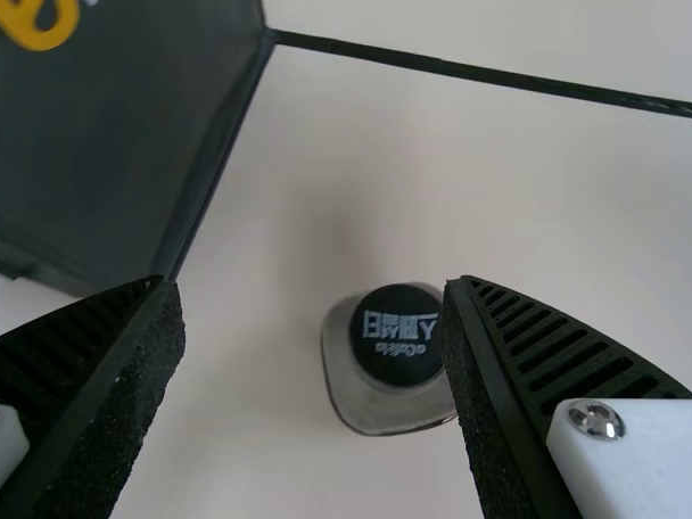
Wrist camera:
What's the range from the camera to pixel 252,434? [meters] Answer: 0.299 meters.
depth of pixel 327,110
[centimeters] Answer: 37.8 centimeters.
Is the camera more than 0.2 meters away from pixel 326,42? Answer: Yes.
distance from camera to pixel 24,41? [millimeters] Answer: 184 millimeters.
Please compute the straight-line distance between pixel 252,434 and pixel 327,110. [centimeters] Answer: 26.2 centimeters.
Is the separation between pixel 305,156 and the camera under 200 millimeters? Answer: No.
